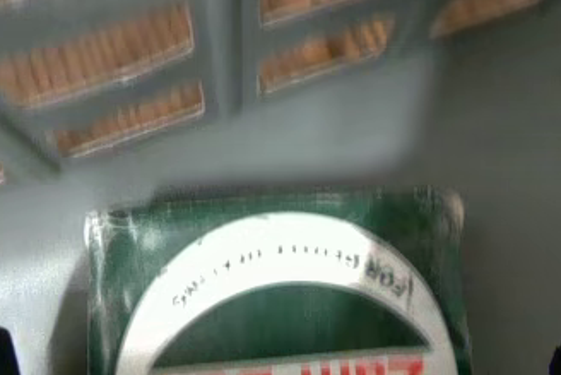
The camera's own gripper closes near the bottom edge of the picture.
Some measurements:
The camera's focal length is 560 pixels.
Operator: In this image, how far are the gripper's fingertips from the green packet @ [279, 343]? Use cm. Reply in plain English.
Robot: The distance separating the green packet @ [279, 343] from the fingertips is 0.8 centimeters.
